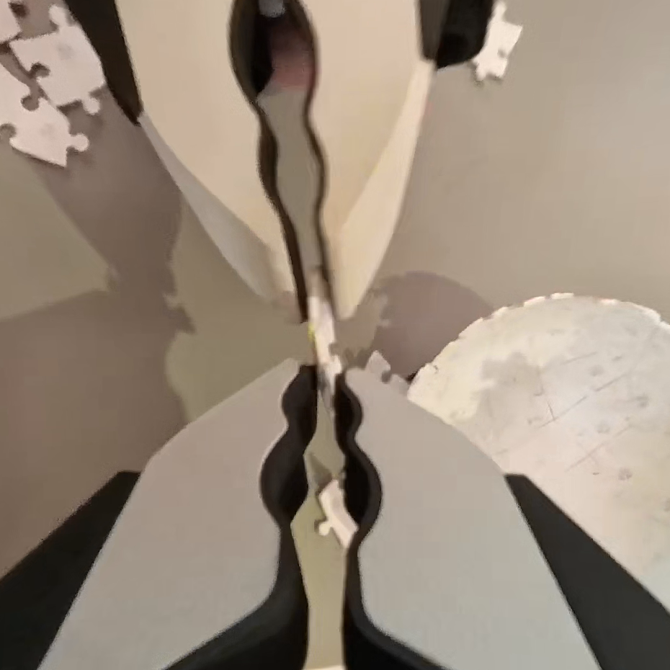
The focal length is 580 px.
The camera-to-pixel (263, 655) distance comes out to 0.063m.
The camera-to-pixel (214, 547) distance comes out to 0.076m.
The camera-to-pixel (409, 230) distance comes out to 0.284m.
